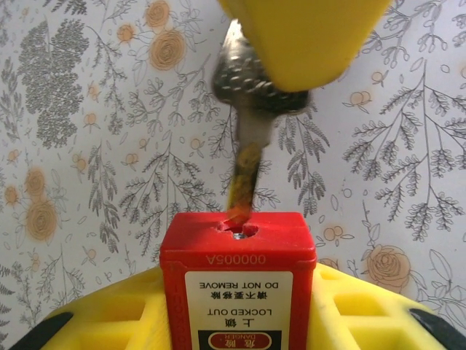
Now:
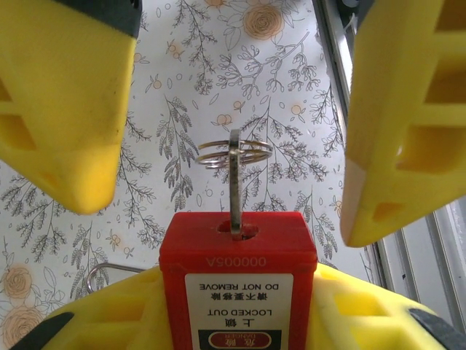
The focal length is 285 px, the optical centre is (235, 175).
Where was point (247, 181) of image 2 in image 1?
[399, 177]
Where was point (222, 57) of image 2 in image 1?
hidden
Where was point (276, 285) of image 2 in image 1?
moved
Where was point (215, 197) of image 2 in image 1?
[355, 198]
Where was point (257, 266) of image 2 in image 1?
moved
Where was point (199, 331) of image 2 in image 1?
moved
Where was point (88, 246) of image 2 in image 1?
hidden
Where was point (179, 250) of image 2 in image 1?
on the gripper
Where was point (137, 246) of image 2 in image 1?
hidden
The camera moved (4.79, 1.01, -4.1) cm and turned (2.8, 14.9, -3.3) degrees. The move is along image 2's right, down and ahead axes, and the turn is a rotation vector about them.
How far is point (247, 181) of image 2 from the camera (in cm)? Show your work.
In image 1: (399, 177)
Lens distortion: small
Without the rotation = (399, 177) rotated by (-2.8, -14.9, 3.3) degrees = (311, 197)
Disparity in x = 311 - 247 = 64 px
Pixels from centre = 311 - 235 = 76 px
Depth = (focal length × move right - pixels from centre × move ahead) / disparity = (285 × 4.79 - 76 × (-4.1)) / 64 = (1365.15 - (-311.6)) / 64 = 1676.75 / 64 = 26.2 cm
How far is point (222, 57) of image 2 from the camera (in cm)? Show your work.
In image 1: hidden, so can't triangulate
Estimated depth ≈ 27.5 cm
